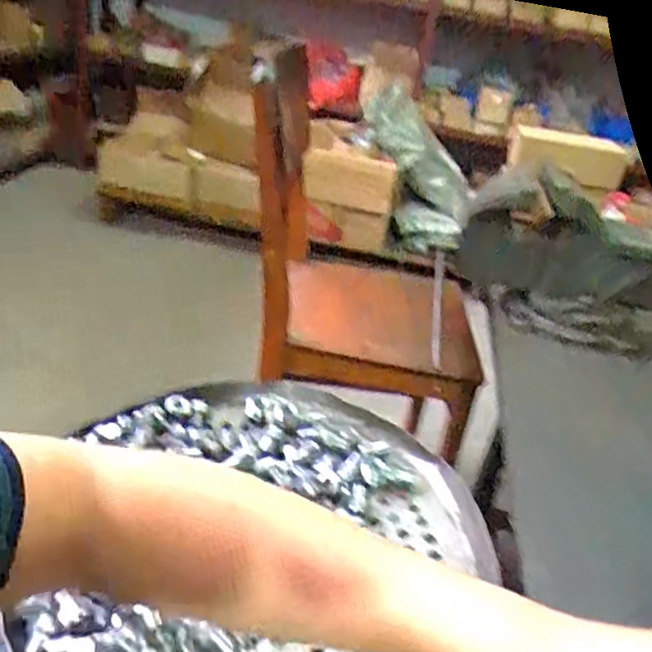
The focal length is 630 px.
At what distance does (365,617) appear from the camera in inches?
9.66

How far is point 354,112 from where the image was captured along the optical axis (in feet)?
8.45

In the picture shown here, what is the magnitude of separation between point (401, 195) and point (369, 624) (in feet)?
7.27

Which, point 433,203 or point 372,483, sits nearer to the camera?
point 372,483

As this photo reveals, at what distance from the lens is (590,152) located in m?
0.96

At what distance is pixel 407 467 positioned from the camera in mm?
617

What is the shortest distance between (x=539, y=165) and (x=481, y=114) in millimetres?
1702

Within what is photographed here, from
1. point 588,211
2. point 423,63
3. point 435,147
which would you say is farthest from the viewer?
point 423,63

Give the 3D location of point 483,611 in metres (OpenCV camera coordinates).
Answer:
(0.061, 0.111, 0.245)

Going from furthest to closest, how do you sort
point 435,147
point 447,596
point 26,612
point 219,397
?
1. point 435,147
2. point 219,397
3. point 26,612
4. point 447,596

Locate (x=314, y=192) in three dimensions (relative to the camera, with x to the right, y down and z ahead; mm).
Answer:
(-42, -500, 2346)

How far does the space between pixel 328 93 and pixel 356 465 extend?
207.0 cm

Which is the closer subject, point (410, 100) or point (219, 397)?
point (219, 397)

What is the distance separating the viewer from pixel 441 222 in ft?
8.29

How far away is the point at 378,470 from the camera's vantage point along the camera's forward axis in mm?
608

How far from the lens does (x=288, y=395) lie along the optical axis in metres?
0.69

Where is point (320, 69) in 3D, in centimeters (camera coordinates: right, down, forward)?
(-1.9, -91.7, 223.8)

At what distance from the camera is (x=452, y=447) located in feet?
3.67

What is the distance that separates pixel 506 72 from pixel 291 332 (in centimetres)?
218.4

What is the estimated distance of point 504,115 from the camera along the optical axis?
2.55 m

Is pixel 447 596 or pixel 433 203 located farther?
pixel 433 203

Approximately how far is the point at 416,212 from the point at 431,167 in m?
0.21

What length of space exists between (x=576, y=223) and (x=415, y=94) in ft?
6.02
